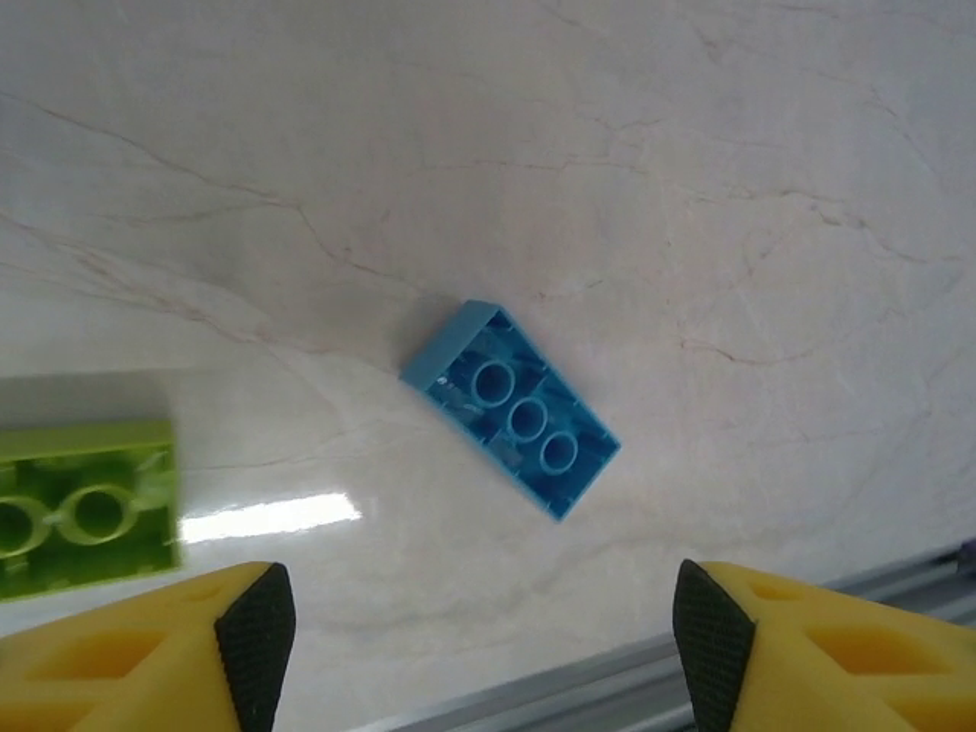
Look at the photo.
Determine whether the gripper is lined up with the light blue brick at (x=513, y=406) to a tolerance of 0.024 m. yes
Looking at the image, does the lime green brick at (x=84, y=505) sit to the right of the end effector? no
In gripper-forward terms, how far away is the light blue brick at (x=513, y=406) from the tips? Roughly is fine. 0.08 m
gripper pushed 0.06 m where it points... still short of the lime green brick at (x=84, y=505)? no
